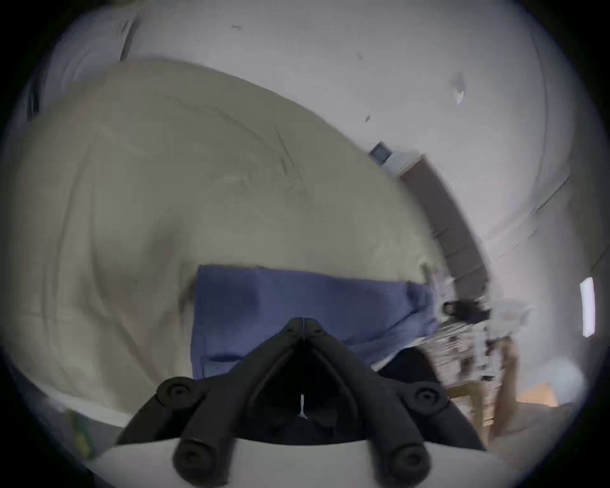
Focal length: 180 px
Could you estimate how far the spot at pixel (451, 228) is from the camera (inches)? A rough figure will do. Just the number.
Answer: 37
Estimate the distance that separates the spot at pixel (218, 312) and the spot at pixel (421, 187). Answer in inches. A rough figure will do. Just the number.
Answer: 58
How far into the scene is the spot at pixel (194, 235), counting from the camera (inches)? A rough figure will do. Just the number.
Answer: 7
Can you tell me whether the spot at pixel (216, 368) or the spot at pixel (421, 187) is closer to the camera?
Answer: spot at pixel (216, 368)
Who's farther from the camera here, the spot at pixel (458, 235) or the spot at pixel (376, 234)?
Answer: spot at pixel (458, 235)
what depth is the spot at pixel (218, 312) at
Answer in inches. A rough figure will do. Just the number.
Answer: 6
